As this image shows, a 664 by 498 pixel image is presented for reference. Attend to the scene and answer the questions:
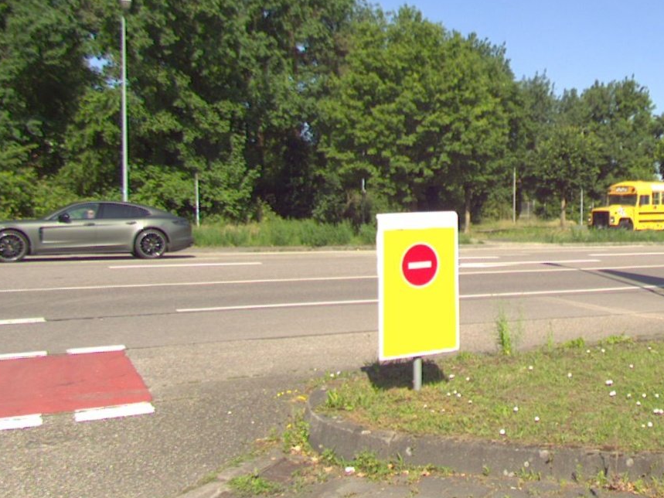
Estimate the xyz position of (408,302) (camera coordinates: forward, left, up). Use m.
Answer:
(11.02, -1.11, -0.74)

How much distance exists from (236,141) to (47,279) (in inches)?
930

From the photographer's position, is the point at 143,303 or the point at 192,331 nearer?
the point at 192,331

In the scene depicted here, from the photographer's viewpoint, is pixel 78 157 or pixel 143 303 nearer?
pixel 143 303

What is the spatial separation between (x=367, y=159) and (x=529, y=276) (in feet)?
56.6

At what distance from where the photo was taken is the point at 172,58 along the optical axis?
3599 centimetres

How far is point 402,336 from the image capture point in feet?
27.8

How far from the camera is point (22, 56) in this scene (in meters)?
32.6

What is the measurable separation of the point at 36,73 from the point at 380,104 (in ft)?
46.5

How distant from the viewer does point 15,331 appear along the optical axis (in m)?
8.93

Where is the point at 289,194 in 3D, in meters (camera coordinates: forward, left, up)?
(43.86, 2.20, 2.93)

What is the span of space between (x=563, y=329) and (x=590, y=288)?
4.41 m

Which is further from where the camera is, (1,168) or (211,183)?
(211,183)

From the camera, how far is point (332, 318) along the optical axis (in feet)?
32.1

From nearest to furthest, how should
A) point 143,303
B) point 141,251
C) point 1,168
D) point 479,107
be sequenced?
1. point 143,303
2. point 141,251
3. point 1,168
4. point 479,107

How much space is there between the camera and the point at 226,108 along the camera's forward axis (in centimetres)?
3631

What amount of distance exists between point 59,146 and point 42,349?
97.4ft

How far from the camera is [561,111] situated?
69.7 meters

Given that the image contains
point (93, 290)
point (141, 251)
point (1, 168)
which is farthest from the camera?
point (1, 168)

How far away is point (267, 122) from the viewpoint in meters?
37.4

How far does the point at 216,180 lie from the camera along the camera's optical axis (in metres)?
36.5

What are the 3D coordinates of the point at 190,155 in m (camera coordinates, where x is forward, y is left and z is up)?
(36.38, 6.17, 4.13)

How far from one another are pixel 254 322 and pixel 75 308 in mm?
2655
